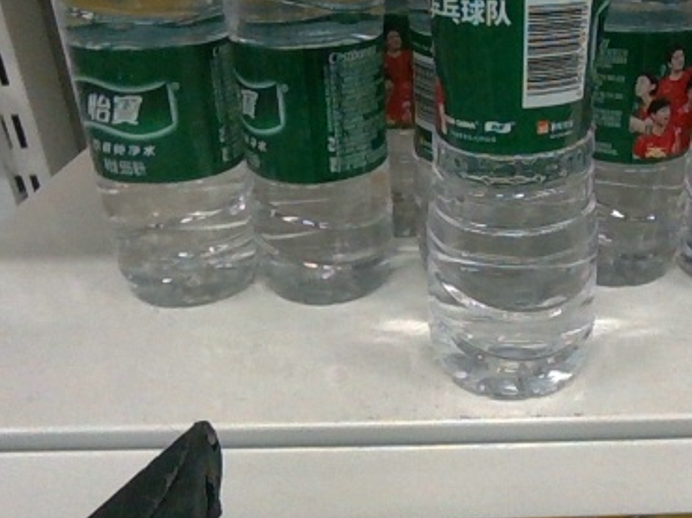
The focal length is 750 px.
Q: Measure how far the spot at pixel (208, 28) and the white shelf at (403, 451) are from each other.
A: 17.7 cm
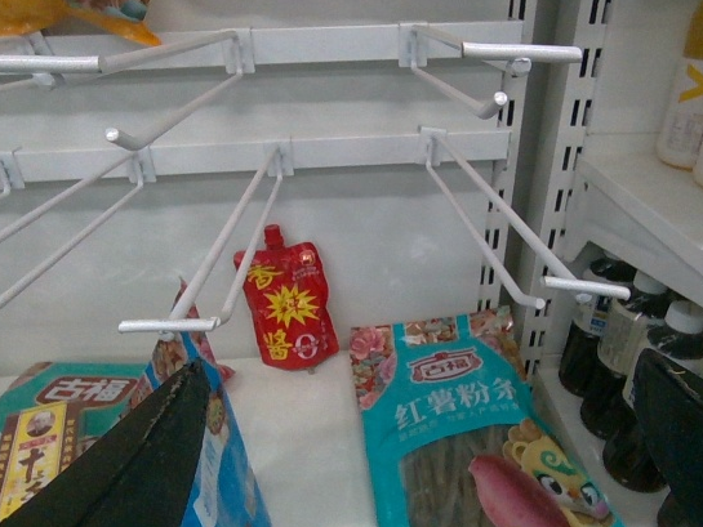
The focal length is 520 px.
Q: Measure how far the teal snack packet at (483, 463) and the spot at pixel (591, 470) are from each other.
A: 19.3 cm
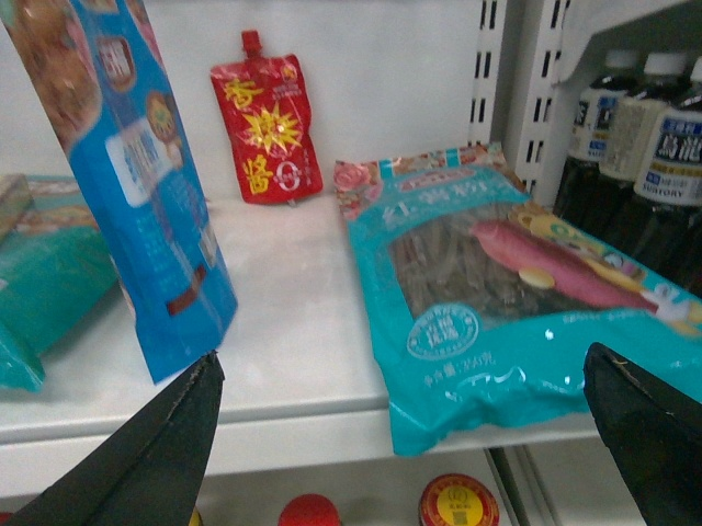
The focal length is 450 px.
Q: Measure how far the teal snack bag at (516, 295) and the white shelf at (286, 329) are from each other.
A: 15.1 cm
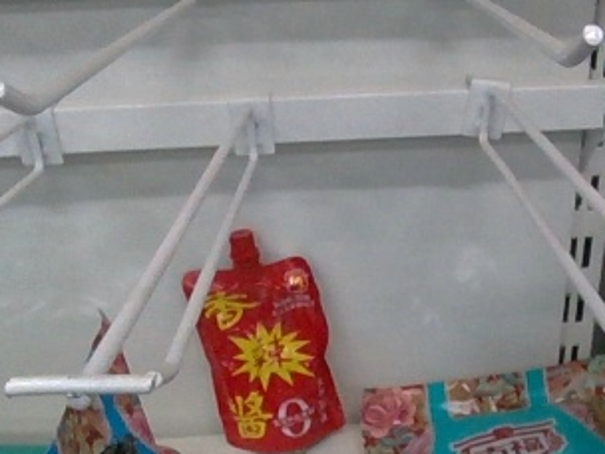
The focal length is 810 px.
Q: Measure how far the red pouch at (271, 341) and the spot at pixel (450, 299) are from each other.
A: 13.8 cm
